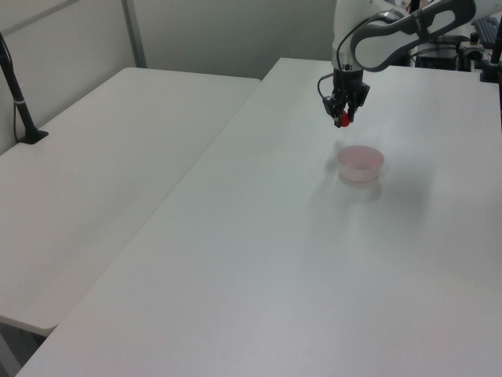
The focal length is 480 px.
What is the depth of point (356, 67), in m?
1.163
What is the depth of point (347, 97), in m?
1.241
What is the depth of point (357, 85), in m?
1.206
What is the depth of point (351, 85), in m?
1.201
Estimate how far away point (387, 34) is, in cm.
98.5
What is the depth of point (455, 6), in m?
0.907
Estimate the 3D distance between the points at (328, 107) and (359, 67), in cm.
13.4
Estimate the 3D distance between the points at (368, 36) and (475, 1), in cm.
20.8
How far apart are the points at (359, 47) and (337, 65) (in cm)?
15.4
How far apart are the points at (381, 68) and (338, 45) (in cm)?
15.1
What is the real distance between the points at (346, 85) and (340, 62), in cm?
6.5
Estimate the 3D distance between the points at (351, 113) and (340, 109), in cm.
6.1
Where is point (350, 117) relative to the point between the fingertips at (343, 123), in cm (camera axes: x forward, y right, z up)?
-0.2, 1.7, 1.7
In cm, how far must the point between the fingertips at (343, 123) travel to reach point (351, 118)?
2.6
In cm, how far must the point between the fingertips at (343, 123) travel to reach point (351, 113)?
3.4
